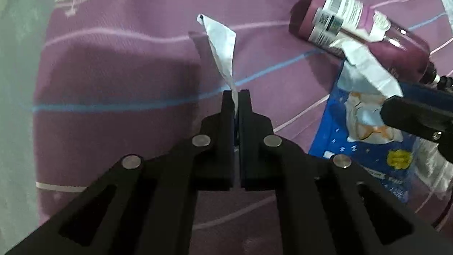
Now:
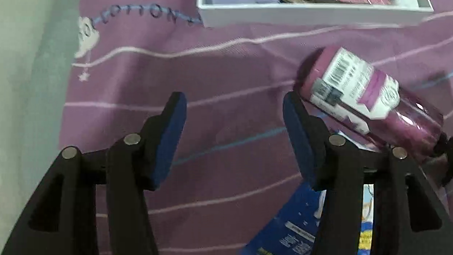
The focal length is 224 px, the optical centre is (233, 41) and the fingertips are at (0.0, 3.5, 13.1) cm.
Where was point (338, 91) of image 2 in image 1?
[339, 18]
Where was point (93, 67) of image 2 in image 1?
[83, 2]
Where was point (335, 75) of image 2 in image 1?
[334, 5]
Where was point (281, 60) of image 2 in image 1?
[277, 2]
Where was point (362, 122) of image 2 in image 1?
[361, 47]
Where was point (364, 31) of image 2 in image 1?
out of view
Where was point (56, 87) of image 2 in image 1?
[27, 39]
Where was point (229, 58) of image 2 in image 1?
out of view
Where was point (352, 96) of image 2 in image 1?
[351, 22]
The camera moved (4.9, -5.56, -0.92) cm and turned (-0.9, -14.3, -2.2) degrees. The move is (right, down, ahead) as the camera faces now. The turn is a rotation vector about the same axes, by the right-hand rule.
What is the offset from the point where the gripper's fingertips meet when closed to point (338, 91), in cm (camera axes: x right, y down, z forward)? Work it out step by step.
In image 1: (339, 18)
Lens distortion: significant, but it mostly cancels in the depth
Without the rotation = (339, 18) rotated by (0.9, 14.3, 2.2) degrees = (420, 16)
Disparity in x = 420 - 338 = 82 px
Pixels from centre = 420 - 233 = 187 px
Depth = (focal length · move right - pixels from centre · move ahead) / disparity = (224 · 4.9 - 187 · (-0.92)) / 82 = (1097.6 - (-172.04)) / 82 = 1269.64 / 82 = 15.5 cm
Right of the camera ≈ 8.1 cm
Down from the camera ≈ 3.9 cm
From the fingertips = (right, down, depth) - fingertips = (8.1, 3.9, 15.5) - (0.0, 3.5, 13.1) = (8.1, 0.4, 2.4) cm
If I closed now, would that point be between the fingertips? no
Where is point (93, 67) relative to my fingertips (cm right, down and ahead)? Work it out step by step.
In image 1: (83, 2)
Lens distortion: too large to triangulate
Estimated depth ≈ 16.1 cm
Right of the camera ≈ -11.8 cm
Down from the camera ≈ 2.2 cm
From the fingertips = (right, down, depth) - fingertips = (-11.8, 2.2, 16.1) - (0.0, 3.5, 13.1) = (-11.8, -1.3, 3.0) cm
If I closed now, would that point be between the fingertips? no
